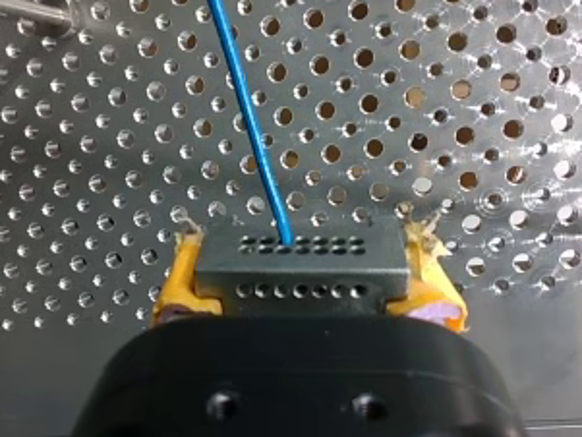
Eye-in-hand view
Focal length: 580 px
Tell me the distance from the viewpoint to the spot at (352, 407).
Approx. 2.8 in

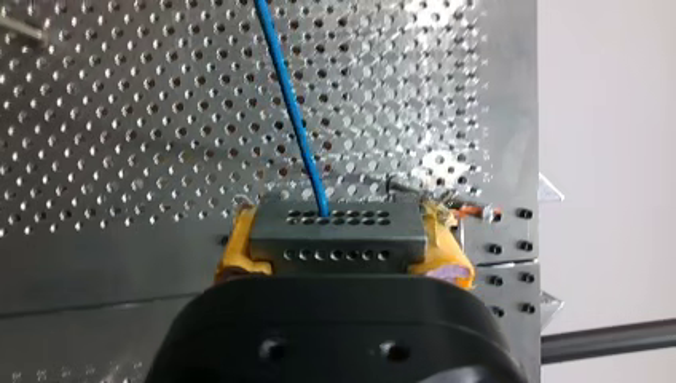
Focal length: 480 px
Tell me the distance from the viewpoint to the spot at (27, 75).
Approx. 14.9 in

